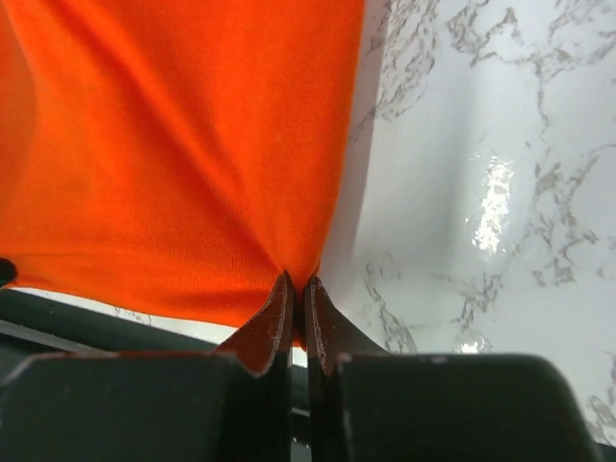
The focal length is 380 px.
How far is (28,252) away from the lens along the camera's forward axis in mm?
178

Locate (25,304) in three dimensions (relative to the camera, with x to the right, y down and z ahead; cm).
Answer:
(-16.7, 4.3, 22.1)

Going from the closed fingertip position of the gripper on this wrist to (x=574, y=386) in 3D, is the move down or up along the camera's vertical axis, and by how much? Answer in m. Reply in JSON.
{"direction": "down", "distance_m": 0.035}

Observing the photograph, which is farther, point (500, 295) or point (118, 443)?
point (500, 295)

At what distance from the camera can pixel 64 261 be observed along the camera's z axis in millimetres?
173

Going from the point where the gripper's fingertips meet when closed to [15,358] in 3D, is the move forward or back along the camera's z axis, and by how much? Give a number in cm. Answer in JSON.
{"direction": "forward", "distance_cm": 8.2}

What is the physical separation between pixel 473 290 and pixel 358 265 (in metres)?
0.043

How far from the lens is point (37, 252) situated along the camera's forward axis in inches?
6.94

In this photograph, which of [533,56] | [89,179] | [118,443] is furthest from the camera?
[89,179]

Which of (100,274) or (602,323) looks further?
(100,274)

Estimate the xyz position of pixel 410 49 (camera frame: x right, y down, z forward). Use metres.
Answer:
(0.036, -0.063, 0.128)

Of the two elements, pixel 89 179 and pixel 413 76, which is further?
pixel 89 179

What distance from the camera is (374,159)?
0.140m

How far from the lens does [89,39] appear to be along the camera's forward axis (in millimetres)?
147

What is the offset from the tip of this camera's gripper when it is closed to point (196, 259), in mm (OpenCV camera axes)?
(-42, -10, 2)

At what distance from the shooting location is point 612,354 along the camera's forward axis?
0.129 metres

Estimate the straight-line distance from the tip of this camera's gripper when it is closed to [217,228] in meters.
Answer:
0.040

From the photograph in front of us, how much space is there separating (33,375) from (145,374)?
0.010 meters

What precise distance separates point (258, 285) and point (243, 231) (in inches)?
0.88

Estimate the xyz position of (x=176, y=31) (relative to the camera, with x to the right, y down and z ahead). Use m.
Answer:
(-0.049, -0.076, 0.140)

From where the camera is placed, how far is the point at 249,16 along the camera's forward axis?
0.132 meters

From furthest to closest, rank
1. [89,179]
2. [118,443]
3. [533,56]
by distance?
[89,179] → [533,56] → [118,443]

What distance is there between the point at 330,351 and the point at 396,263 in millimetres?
76

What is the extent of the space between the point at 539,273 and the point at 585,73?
6.5 cm

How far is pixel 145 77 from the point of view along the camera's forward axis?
14.5cm

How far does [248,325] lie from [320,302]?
2.6 cm

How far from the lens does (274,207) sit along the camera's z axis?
14.0 centimetres
